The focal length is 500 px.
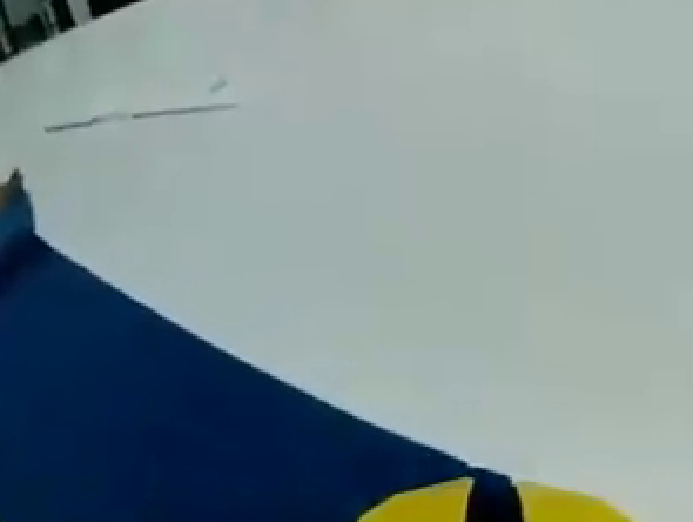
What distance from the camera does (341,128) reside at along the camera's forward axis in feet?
0.915

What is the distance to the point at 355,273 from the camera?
191 millimetres

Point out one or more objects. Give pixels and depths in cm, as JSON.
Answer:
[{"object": "blue sleeve", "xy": [153, 466], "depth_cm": 14.7}]

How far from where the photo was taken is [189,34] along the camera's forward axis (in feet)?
1.915

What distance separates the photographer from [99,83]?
54.6 cm

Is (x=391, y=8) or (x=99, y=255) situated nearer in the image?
(x=99, y=255)

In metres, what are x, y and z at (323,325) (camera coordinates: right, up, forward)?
(-0.009, -0.023, 0.176)

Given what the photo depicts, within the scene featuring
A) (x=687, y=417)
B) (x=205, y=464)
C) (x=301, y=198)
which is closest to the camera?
(x=687, y=417)

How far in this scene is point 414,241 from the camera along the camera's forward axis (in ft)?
0.641

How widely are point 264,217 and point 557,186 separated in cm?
13.5

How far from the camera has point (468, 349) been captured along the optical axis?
0.500 ft

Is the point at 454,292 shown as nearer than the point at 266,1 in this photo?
Yes

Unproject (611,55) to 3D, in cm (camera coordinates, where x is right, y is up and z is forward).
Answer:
(17.2, 14.5, 28.4)

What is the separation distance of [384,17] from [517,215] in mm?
319

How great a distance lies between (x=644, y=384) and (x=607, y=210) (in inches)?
3.26

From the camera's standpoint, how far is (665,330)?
134mm

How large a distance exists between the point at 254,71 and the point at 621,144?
297 millimetres

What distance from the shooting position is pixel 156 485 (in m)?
0.141
